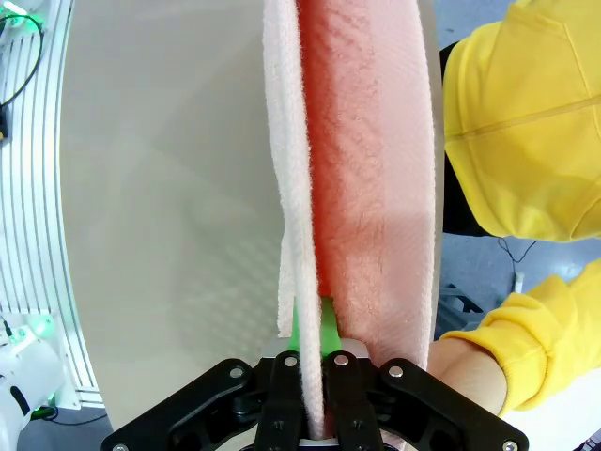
Q: At what distance from the camera does the spot at pixel x=113, y=320 appear, in centimeters? Answer in a sentence.
A: It's roughly 45.5 centimeters from the lens.
Q: Depth of the spot at pixel x=251, y=315 from the viewer, in centimeters? Answer in a sentence.
A: Its depth is about 49.4 centimeters.
Q: How much distance lies between the spot at pixel x=108, y=289 and the spot at pixel x=87, y=272, point to point, in centimeters? Tell me briefly.
A: Close to 4.1 centimeters.
Q: Tell me how far into the scene the spot at pixel x=468, y=207 sits, measured from the camera. Measure in centimeters. Tell me briefly.
A: 58.3 centimeters.
Q: Distance, the spot at pixel x=253, y=23 to the spot at pixel x=113, y=320, in centimeters? Answer in a sentence.
A: That's roughly 49.0 centimeters.
Q: At what distance from the camera does the spot at pixel x=87, y=272 appear, in centimeters? Tell me briefly.
A: 43.7 centimeters.
Q: Along the viewing direction, how far away is the spot at pixel x=108, y=289, in centimeters? Answer in a sentence.
A: The spot at pixel x=108, y=289 sits about 44.7 centimeters away.
